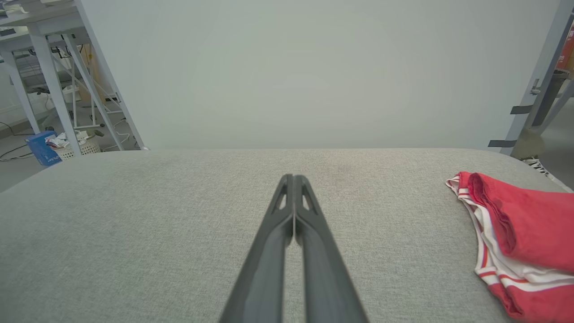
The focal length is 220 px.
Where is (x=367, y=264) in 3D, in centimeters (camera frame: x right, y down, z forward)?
(8.2, 10.5, 22.0)

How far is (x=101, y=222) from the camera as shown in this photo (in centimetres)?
30.7

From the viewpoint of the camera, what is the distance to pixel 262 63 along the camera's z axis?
1.961 ft

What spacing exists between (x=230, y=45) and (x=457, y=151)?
590 mm

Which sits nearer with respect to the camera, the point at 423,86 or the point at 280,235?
the point at 280,235

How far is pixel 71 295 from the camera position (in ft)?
0.720

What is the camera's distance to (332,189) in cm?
32.7

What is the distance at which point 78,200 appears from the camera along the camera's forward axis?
1.186 feet

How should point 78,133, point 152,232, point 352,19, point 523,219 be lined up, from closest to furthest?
point 523,219 < point 152,232 < point 352,19 < point 78,133

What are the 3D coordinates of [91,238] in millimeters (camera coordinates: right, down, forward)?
(-257, 103, 283)

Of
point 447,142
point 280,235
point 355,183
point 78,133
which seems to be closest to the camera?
point 280,235

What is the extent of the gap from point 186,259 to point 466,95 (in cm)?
68.4

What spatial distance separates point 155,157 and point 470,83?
75.6 cm

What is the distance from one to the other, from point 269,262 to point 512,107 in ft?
2.451

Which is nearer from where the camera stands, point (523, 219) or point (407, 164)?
point (523, 219)

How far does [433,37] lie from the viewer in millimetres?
486

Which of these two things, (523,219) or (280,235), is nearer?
(280,235)

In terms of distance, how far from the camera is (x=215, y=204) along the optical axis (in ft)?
1.041

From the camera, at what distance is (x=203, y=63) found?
633 mm

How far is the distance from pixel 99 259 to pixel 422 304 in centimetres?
34.6

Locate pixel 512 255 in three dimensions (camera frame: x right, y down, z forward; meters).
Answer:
(0.200, 0.083, 0.184)

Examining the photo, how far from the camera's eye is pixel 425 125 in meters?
0.592

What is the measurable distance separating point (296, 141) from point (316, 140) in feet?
0.205
